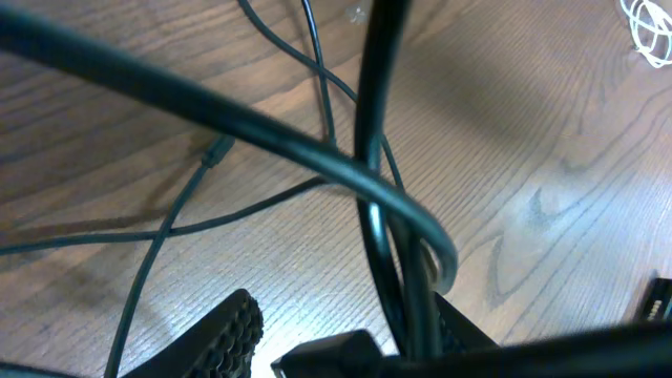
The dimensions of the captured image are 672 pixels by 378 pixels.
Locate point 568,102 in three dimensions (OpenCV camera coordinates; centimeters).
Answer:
(25.6, -9.7, 37.6)

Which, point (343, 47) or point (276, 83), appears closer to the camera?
point (276, 83)

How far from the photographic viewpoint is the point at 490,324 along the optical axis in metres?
0.282

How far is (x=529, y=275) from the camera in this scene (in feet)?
1.021

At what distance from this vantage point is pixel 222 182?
0.203m

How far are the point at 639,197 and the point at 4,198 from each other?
1.937 feet

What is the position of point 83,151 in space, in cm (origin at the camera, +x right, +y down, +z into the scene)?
(-13.2, -2.0, 17.4)

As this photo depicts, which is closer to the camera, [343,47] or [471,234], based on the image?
[343,47]

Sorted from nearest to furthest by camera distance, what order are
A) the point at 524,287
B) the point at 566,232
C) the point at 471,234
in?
the point at 471,234
the point at 524,287
the point at 566,232

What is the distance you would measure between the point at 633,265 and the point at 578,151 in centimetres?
15.3

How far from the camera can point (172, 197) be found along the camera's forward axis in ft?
0.623

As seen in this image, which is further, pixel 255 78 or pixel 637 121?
pixel 637 121

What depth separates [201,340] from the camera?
2.54 inches

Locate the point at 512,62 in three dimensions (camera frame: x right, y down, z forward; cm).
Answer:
(17.6, -12.8, 34.1)

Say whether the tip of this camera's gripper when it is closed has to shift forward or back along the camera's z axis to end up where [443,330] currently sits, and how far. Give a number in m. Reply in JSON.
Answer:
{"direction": "back", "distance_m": 0.019}

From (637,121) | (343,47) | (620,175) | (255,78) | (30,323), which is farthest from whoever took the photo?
(637,121)

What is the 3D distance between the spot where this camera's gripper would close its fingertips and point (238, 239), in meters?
0.122

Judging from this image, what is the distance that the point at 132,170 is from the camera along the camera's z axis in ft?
0.601

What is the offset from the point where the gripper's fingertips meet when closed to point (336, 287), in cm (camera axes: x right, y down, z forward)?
(-0.1, 3.1, 13.1)

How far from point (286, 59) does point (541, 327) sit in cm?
31.8

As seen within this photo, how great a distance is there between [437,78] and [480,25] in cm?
8.8

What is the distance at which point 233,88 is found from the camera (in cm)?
21.3

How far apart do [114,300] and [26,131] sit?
9.4 cm

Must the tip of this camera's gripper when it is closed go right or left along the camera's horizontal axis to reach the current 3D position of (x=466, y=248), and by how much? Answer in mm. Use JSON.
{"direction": "right", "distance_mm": 107}

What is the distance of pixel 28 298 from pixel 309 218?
0.145 meters

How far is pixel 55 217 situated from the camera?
16.6cm

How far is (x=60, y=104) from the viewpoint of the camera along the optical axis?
173 millimetres
